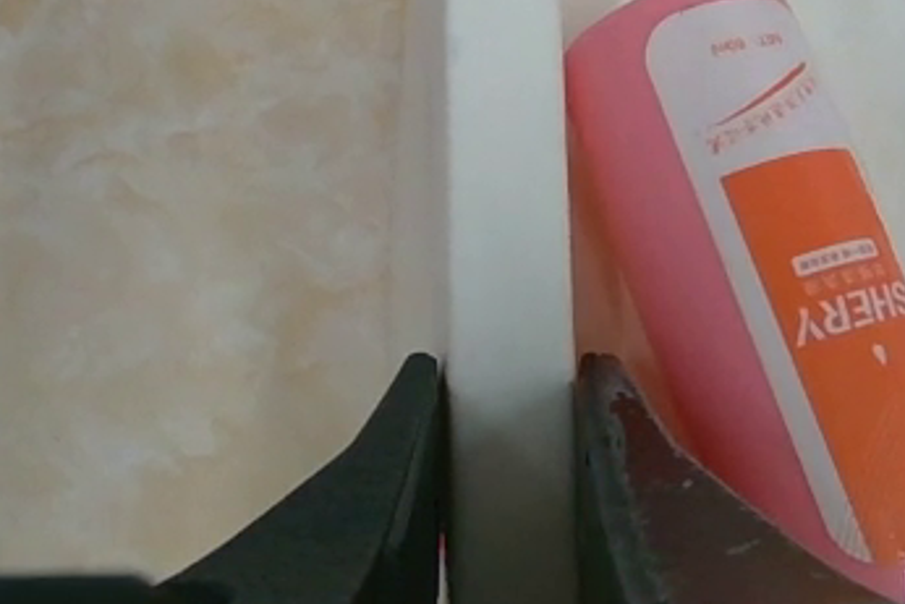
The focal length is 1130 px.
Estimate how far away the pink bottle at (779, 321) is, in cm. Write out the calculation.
True size ≈ 3.0 cm
Edge pixels: (659, 372), (900, 270)
Apparent size = √((900 - 659)² + (372 - 270)²) = 262 px
Depth = focal length · true size / apparent size = 1130 · 3.0 / 262 = 12.9 cm
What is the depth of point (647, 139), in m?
0.139
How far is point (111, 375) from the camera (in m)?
0.382
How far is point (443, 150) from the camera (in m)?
0.139
